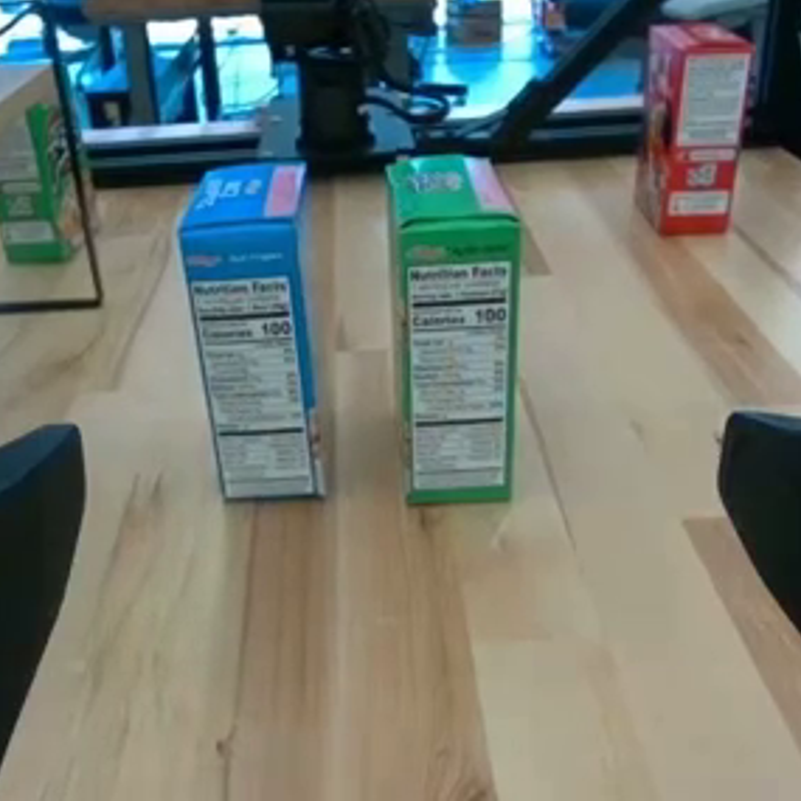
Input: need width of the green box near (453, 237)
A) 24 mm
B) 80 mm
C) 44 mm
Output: C) 44 mm
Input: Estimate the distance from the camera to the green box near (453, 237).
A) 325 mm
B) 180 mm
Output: A) 325 mm
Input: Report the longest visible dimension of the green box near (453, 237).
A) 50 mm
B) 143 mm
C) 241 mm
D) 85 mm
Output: B) 143 mm
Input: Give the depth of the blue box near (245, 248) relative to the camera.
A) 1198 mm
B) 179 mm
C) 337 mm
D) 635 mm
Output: C) 337 mm
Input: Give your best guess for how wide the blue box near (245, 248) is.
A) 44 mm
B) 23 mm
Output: A) 44 mm
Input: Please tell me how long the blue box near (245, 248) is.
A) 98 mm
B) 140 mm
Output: B) 140 mm
